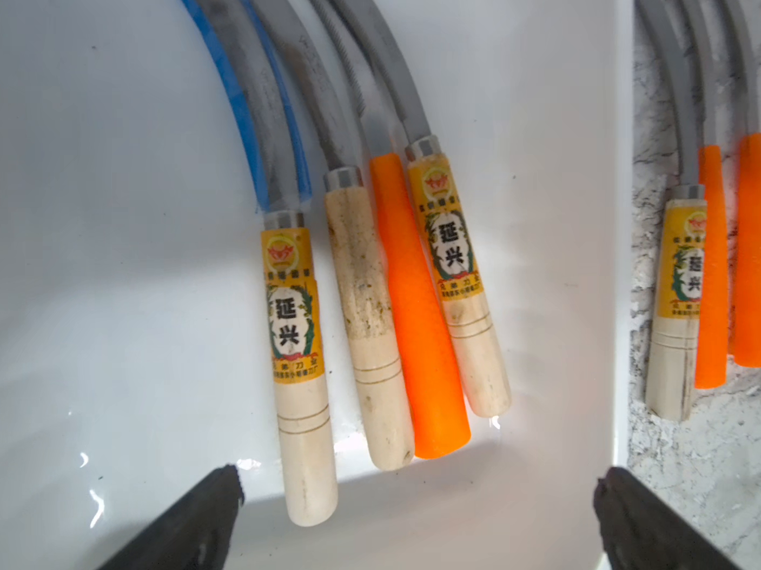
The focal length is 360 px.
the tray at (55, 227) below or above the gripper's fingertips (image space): above
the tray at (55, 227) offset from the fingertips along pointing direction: 7.9 cm
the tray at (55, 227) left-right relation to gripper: left
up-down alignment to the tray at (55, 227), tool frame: up: 3.8 cm
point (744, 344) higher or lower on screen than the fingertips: higher
